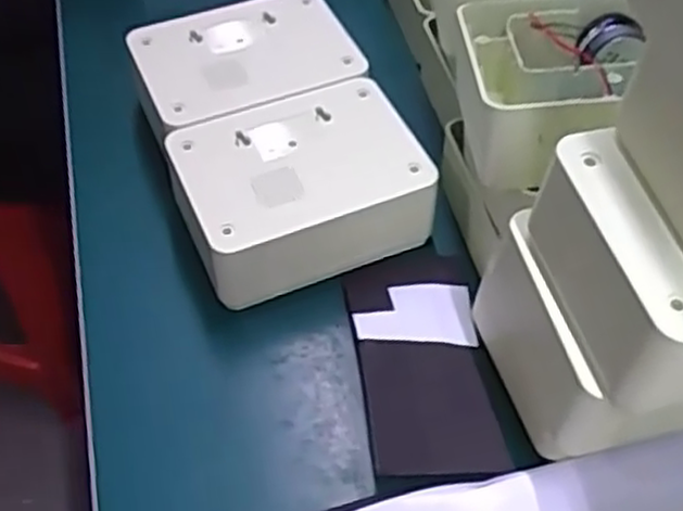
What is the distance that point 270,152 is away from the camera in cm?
47.1

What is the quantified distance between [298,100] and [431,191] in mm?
103

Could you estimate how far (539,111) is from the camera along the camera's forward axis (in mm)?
365

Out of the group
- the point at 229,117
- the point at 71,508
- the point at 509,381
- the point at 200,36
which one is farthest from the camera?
the point at 71,508

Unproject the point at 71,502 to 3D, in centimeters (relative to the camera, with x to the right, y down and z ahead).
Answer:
(-43.8, 40.1, 129.4)

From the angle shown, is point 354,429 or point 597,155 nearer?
point 597,155

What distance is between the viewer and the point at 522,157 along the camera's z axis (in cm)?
37.9

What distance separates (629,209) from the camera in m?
0.303

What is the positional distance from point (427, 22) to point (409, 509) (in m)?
0.343

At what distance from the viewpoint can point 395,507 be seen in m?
0.393

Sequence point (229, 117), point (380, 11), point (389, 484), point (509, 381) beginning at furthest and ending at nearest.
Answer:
1. point (380, 11)
2. point (229, 117)
3. point (509, 381)
4. point (389, 484)

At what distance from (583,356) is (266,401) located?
0.188 metres

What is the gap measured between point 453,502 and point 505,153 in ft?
0.564

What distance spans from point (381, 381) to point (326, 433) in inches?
1.62

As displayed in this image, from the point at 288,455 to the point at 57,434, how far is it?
38.78 inches

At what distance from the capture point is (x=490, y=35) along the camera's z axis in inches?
17.06

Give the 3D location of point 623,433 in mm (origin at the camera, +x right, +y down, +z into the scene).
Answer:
(125, 79, 352)

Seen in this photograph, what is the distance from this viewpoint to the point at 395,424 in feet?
1.339

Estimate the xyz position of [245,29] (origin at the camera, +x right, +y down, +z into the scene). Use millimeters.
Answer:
(-65, -153, 544)

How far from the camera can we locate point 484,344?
458mm

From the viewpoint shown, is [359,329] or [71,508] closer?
[359,329]

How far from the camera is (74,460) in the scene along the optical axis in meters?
1.285

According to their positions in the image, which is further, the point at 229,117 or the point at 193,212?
the point at 229,117
